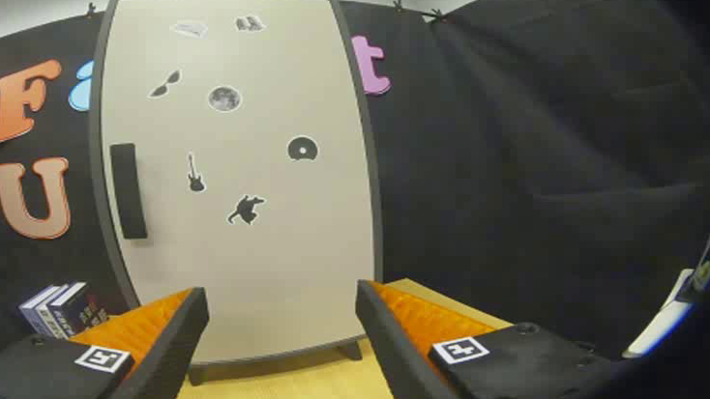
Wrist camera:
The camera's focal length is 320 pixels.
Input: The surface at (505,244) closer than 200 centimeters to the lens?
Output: yep
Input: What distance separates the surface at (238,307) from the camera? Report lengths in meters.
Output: about 0.414 meters
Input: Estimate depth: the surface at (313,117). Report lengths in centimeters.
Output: about 45.5 centimeters
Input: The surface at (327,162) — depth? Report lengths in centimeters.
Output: about 46.7 centimeters
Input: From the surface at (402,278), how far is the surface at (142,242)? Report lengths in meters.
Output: about 1.055 meters
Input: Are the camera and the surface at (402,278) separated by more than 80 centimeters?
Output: yep
